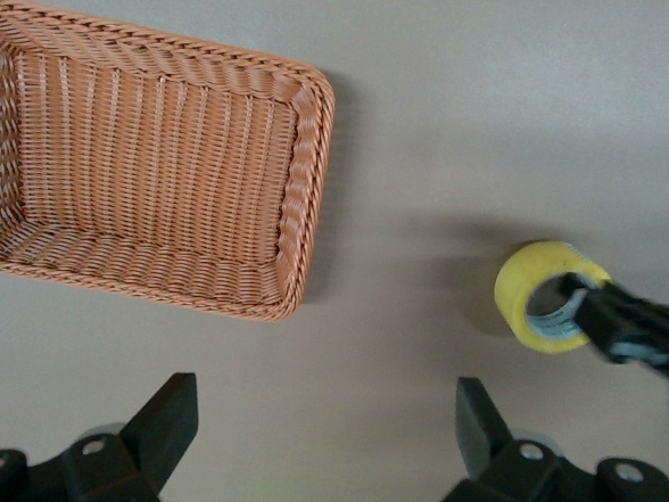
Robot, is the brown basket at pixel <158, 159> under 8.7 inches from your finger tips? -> no
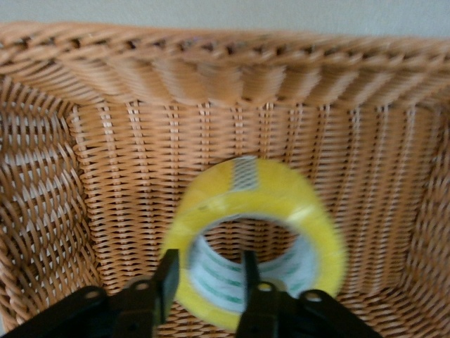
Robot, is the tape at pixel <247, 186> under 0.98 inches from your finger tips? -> no
